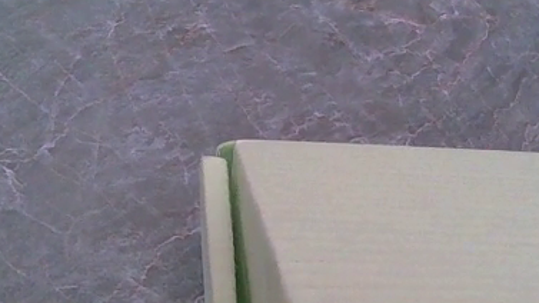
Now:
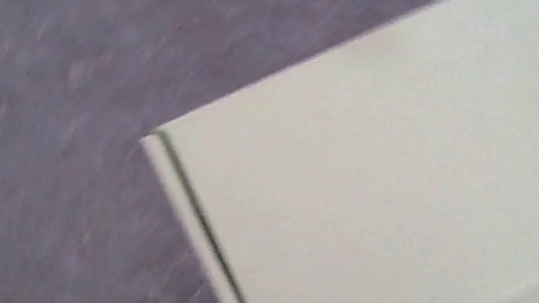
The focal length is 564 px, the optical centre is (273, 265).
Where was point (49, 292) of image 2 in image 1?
out of view
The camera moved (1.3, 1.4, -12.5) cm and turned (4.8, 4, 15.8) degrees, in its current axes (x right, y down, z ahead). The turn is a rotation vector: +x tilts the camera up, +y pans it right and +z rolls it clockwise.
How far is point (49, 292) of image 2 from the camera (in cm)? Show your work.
Same point in image 1: out of view, so can't triangulate
Depth by eye: about 26.2 cm
